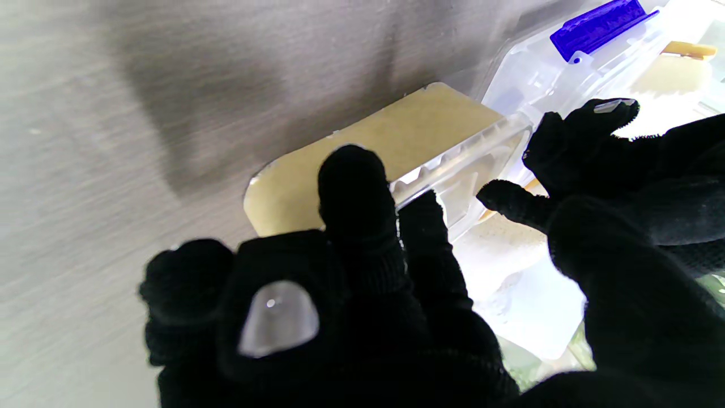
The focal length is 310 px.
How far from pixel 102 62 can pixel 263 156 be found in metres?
0.068

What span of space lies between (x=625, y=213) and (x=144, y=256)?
0.211m

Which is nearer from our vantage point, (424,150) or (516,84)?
(424,150)

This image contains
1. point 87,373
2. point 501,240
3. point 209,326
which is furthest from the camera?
point 501,240

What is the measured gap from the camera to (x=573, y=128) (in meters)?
0.176

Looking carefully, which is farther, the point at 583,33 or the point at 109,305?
the point at 583,33

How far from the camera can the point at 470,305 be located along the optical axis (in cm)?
10.5

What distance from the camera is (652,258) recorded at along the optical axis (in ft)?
0.204

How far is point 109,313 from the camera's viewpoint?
0.463ft

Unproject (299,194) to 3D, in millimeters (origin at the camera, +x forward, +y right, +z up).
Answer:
(138, -31, 3)

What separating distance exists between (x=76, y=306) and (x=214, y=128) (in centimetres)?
9.6

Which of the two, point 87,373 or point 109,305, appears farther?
point 87,373

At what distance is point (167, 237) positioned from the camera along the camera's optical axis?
0.133 metres

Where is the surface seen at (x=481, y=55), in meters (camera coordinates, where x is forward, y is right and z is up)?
(0.215, 0.078, 0.102)

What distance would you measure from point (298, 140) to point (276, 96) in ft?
0.096

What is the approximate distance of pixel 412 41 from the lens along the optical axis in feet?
0.506

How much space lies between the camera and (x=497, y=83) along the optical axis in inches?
9.47

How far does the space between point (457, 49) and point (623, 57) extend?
12.9 cm

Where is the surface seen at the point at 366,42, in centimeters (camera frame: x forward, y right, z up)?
(13.4, -0.2, 6.9)

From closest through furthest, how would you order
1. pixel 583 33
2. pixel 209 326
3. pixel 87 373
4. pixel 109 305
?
1. pixel 209 326
2. pixel 109 305
3. pixel 87 373
4. pixel 583 33

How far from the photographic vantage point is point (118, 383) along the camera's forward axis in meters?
0.188

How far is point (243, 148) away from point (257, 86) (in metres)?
0.028

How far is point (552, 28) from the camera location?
0.248 metres
